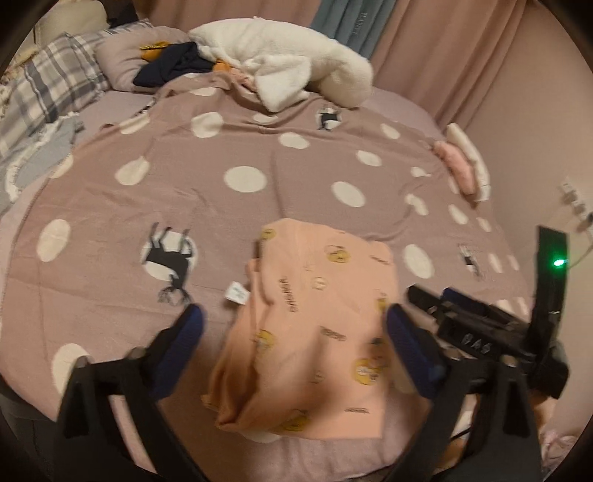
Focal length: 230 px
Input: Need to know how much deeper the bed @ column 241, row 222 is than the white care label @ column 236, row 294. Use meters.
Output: roughly 0.097m
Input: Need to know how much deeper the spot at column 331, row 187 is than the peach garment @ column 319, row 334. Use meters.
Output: roughly 0.232m
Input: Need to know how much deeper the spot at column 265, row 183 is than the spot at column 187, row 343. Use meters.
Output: roughly 0.263m
